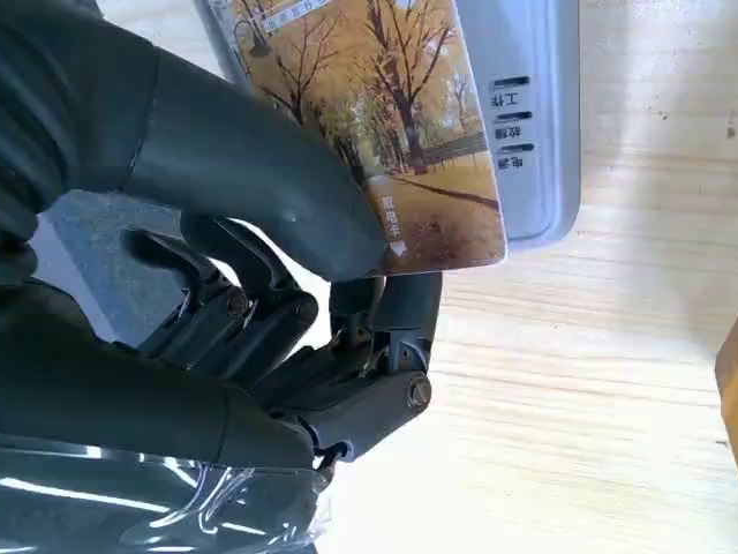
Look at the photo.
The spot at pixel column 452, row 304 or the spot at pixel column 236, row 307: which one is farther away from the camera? The spot at pixel column 452, row 304
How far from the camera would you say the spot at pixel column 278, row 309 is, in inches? Roughly 5.9 in
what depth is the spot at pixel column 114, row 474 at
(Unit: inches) Roughly 2.9 in
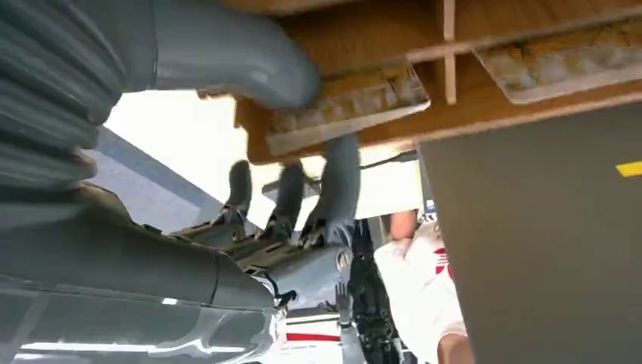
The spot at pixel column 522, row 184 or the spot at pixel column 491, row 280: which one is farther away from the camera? The spot at pixel column 522, row 184
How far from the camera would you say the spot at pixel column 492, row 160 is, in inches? Roughly 11.9 in
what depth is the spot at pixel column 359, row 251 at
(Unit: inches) Roughly 84.1 in
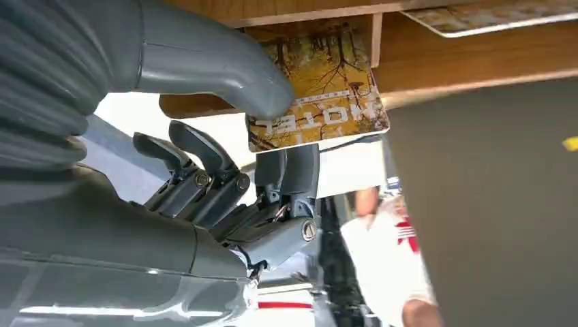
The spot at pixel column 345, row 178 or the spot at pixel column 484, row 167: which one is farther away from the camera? The spot at pixel column 345, row 178
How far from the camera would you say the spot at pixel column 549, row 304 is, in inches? Roughly 7.3 in
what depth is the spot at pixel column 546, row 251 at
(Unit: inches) Roughly 8.1 in
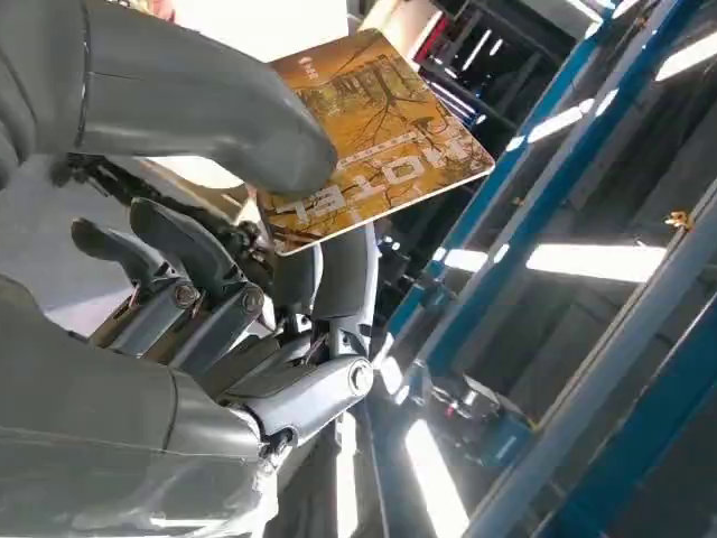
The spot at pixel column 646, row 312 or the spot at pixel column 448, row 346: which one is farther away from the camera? The spot at pixel column 448, row 346
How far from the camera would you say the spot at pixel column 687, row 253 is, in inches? Roughly 87.6 in
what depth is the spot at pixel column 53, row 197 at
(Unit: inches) Roughly 85.2 in
